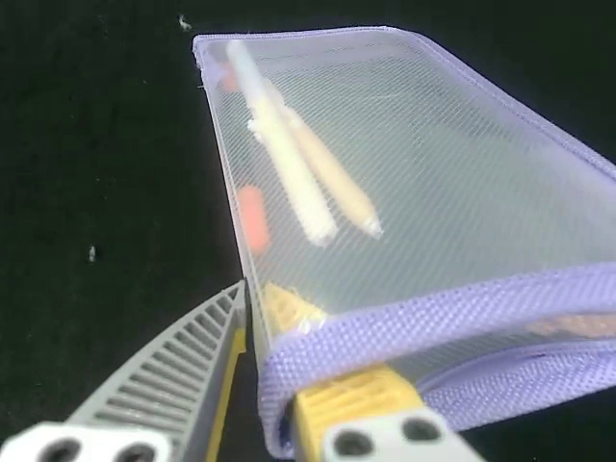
Question: How far is the surface at (23, 247) away from the surface at (126, 295) (centimetres)? Round it. Just the number.
Answer: 6

Question: How far is the surface at (86, 310) away from the surface at (101, 433) (centimetres)? Round it. Just the number.
Answer: 20

Question: How far is the surface at (102, 312) away from the surface at (99, 172) (centimetres)? Round it. Just the number.
Answer: 8

Question: the depth at the surface at (101, 433) (centimetres)? Round it. Just the number.
Answer: 6

Question: Estimate the camera's range to the surface at (23, 247). Answer in centimetres. Round it. Just the number.
Answer: 24

Question: Estimate depth: the surface at (126, 295). Answer in centimetres. Round it. Just the number.
Answer: 24

Question: Along the viewing direction, how far away is the surface at (86, 310) (centimetres)? Round it. Just the number.
Answer: 24

Question: How far back from the lens is the surface at (99, 172) (centimetres)? Round it. Just the number.
Answer: 24

